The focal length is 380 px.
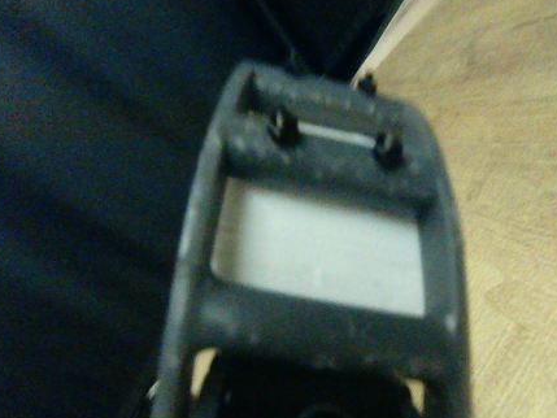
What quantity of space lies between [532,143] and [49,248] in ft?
2.139

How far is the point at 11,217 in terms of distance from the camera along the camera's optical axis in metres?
0.564

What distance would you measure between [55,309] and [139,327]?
0.135 meters

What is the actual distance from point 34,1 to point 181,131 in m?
0.272

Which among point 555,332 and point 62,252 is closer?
point 555,332

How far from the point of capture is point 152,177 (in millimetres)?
644

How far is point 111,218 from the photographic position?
623 millimetres

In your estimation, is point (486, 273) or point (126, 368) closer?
point (486, 273)

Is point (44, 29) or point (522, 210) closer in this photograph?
point (522, 210)

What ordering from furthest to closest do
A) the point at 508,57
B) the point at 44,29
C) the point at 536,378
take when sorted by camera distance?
1. the point at 44,29
2. the point at 508,57
3. the point at 536,378

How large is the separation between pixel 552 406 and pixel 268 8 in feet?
2.237

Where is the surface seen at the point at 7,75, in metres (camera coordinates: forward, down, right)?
(0.540, -0.197, -0.404)

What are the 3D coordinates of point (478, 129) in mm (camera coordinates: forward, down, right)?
(338, -74, 180)

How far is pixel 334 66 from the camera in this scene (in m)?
0.713

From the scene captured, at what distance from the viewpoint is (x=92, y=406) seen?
0.626 meters

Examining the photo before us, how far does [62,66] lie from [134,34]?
12.0 centimetres

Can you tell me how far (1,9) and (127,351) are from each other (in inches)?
22.26

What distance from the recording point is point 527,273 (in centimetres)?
22.1

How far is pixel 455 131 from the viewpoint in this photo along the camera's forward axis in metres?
0.365

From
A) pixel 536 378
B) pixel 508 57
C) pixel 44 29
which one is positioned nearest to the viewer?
pixel 536 378

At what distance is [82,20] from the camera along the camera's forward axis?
0.564 metres

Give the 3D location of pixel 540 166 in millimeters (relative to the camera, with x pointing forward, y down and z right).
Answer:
(259, -30, 183)

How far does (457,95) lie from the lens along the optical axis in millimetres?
400
